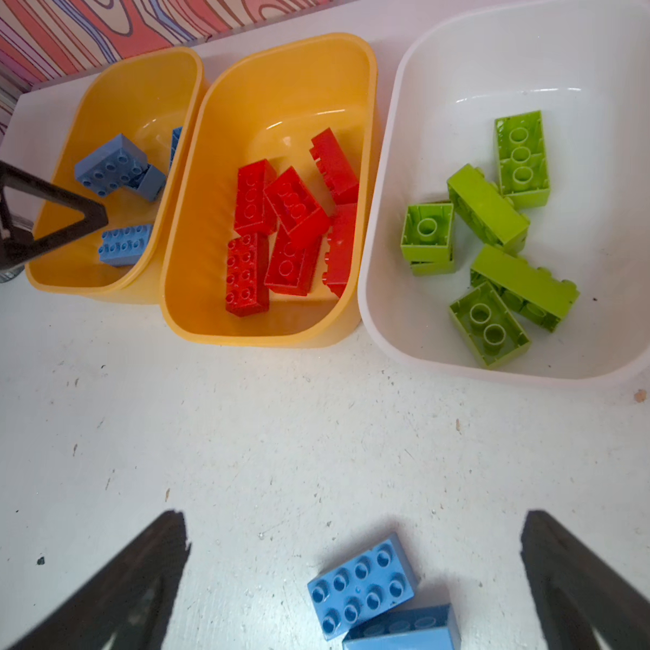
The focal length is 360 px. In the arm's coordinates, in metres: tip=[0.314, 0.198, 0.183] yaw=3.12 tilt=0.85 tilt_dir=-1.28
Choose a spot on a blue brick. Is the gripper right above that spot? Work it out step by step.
Blue brick: at (371, 583)
Going straight down, the gripper lands at: (429, 484)
Error right in the picture ≈ -0.037 m
Error up in the picture ≈ -0.053 m
Picture right, in the arm's axes = (cos(yaw), sin(yaw)) = (cos(3.12), sin(3.12)) = (-1.000, 0.022)
Picture up, in the arm's axes = (-sin(yaw), cos(yaw)) = (-0.022, -1.000)
Move = error right × picture right + error up × picture up = -0.037 × (-1.000, 0.022) + (-0.053) × (-0.022, -1.000) = (0.038, 0.052) m
Goal = tip + move = (0.314, 0.198) + (0.038, 0.052) = (0.352, 0.250) m
Length of the move = √(0.038² + 0.052²) = 0.064 m
Lined up (within 0.02 m)? 0.064 ≥ 0.02, so no
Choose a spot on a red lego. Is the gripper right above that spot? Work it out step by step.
Red lego: at (248, 249)
Going straight down, the gripper lands at: (429, 484)
Error right in the picture ≈ -0.140 m
Error up in the picture ≈ 0.179 m
Picture right, in the arm's axes = (cos(yaw), sin(yaw)) = (cos(3.12), sin(3.12)) = (-1.000, 0.022)
Picture up, in the arm's axes = (-sin(yaw), cos(yaw)) = (-0.022, -1.000)
Move = error right × picture right + error up × picture up = -0.140 × (-1.000, 0.022) + 0.179 × (-0.022, -1.000) = (0.136, -0.182) m
Goal = tip + move = (0.314, 0.198) + (0.136, -0.182) = (0.450, 0.016) m
Length of the move = √(0.136² + (-0.182)²) = 0.227 m
Lined up (within 0.02 m)? 0.227 ≥ 0.02, so no
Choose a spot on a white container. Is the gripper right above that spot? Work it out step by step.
White container: at (577, 59)
Going straight down, the gripper lands at: (429, 484)
Error right in the picture ≈ 0.131 m
Error up in the picture ≈ 0.273 m
Picture right, in the arm's axes = (cos(yaw), sin(yaw)) = (cos(3.12), sin(3.12)) = (-1.000, 0.022)
Picture up, in the arm's axes = (-sin(yaw), cos(yaw)) = (-0.022, -1.000)
Move = error right × picture right + error up × picture up = 0.131 × (-1.000, 0.022) + 0.273 × (-0.022, -1.000) = (-0.137, -0.270) m
Goal = tip + move = (0.314, 0.198) + (-0.137, -0.270) = (0.177, -0.072) m
Length of the move = √((-0.137)² + (-0.270)²) = 0.303 m
Lined up (within 0.02 m)? 0.303 ≥ 0.02, so no
